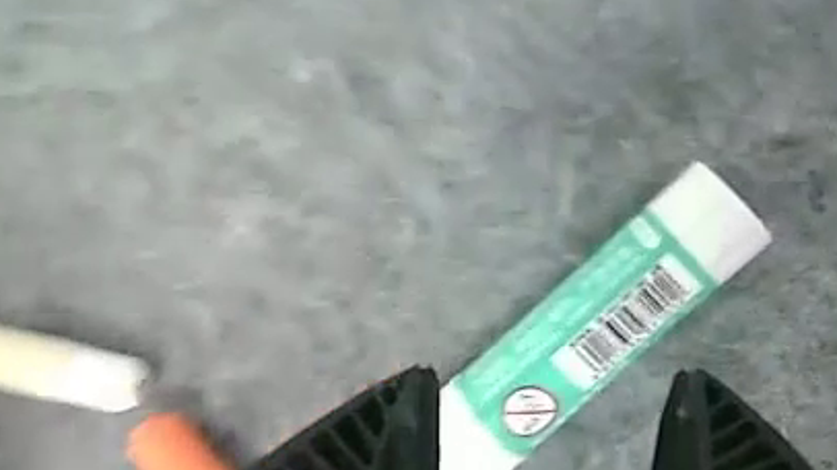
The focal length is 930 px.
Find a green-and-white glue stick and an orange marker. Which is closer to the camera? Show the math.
Green-and-white glue stick: at (693, 238), depth ≈ 16.6 cm
Orange marker: at (172, 452), depth ≈ 18.8 cm
Compare the depths: 16.6 < 18.8
Closer to the camera: green-and-white glue stick
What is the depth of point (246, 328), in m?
0.196
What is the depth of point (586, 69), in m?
0.186
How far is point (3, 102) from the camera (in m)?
0.206
